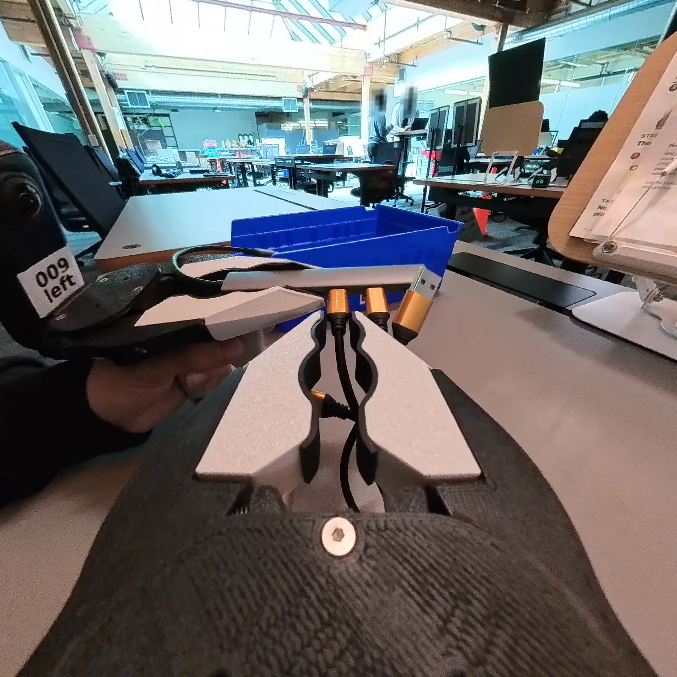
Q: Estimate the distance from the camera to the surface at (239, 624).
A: 4.0 centimeters
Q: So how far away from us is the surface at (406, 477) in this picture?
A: 6.5 centimeters
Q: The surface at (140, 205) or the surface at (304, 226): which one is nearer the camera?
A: the surface at (304, 226)
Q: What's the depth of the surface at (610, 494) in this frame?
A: 18.5 centimeters
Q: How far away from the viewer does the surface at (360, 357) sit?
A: 10.3 centimeters
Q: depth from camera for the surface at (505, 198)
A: 172.6 centimeters
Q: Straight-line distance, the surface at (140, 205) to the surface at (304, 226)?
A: 108.0 centimeters
